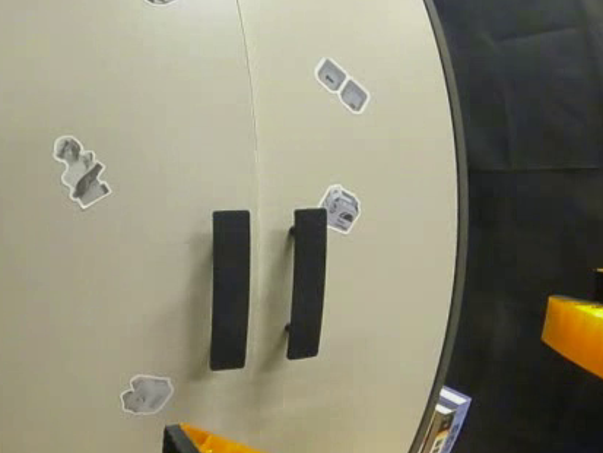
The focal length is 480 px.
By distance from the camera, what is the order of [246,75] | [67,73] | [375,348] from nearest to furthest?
1. [67,73]
2. [246,75]
3. [375,348]

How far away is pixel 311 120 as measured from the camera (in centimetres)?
41.3

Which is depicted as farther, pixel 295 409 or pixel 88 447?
pixel 295 409

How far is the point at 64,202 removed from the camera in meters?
0.309

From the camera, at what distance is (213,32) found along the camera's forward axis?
0.366 metres

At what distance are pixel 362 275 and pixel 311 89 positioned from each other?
0.636 ft

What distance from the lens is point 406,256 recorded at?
478mm

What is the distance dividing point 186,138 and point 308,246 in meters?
0.137

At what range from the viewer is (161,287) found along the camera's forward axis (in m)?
0.349

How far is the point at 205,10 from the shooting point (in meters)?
0.362

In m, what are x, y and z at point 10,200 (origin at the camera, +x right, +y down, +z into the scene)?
(-0.208, -0.022, 0.289)

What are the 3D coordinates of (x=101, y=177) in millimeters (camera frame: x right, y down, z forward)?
(-147, -42, 321)

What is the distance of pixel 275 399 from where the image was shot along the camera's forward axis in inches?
16.22

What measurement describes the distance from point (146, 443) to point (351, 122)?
371 mm

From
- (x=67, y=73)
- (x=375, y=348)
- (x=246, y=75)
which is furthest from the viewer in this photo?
(x=375, y=348)

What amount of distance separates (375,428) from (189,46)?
47.5 centimetres

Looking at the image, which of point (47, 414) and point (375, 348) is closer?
point (47, 414)

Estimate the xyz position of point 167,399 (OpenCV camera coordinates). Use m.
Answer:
(-0.100, 0.166, 0.361)

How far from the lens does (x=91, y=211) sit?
31.9 cm

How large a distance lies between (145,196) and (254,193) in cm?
9.2

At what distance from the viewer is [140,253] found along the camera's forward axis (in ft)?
1.113

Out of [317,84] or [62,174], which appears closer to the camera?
[62,174]

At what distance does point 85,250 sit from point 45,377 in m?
0.123
